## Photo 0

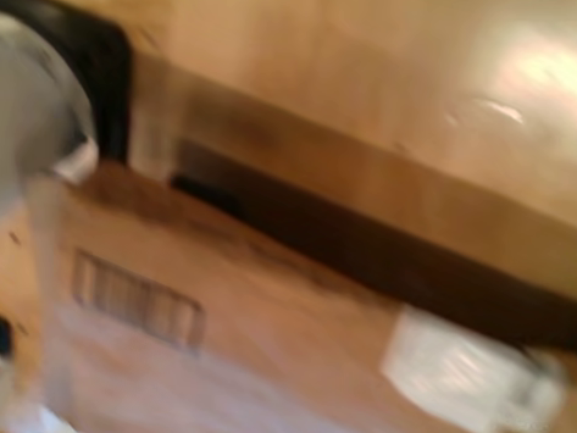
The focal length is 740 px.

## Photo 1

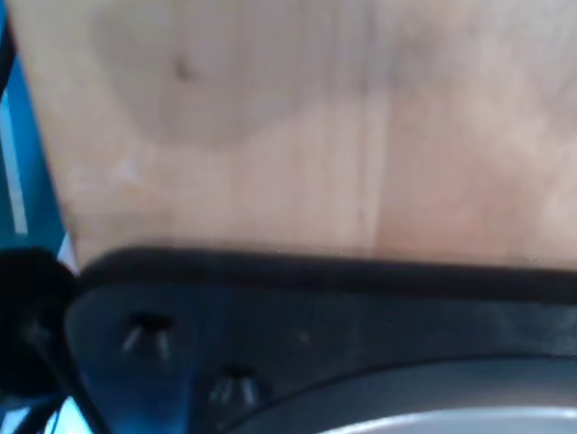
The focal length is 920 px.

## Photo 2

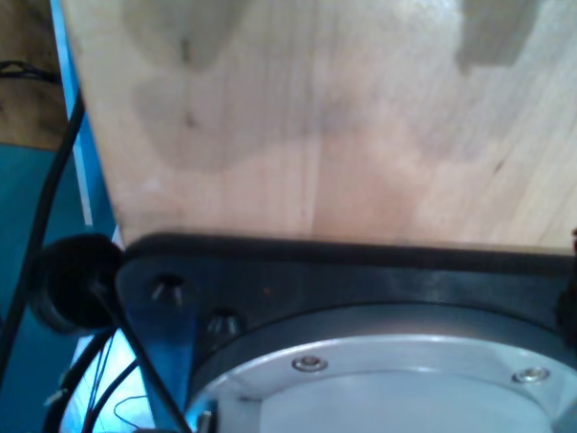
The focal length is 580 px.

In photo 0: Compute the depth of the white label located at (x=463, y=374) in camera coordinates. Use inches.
About 14.6 inches from the camera.
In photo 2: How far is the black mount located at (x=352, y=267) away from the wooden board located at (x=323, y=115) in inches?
roughly 1.6 inches
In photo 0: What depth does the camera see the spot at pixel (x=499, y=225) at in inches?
Roughly 16.4 inches from the viewpoint.
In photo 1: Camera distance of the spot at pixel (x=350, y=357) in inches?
About 5.6 inches from the camera.
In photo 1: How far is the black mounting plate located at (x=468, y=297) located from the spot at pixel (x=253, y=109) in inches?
Around 1.7 inches, point to point.
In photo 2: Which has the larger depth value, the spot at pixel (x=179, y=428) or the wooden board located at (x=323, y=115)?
I think the spot at pixel (x=179, y=428).
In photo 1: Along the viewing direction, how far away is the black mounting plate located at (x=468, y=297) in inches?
I'd estimate 5.2 inches.
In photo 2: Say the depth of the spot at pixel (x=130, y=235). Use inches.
Estimated at 5.3 inches.
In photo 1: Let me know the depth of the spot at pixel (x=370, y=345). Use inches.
Roughly 5.5 inches.
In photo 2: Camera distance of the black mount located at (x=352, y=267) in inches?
The black mount located at (x=352, y=267) sits about 5.3 inches away.
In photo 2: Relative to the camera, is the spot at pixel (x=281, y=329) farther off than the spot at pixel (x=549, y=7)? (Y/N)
Y
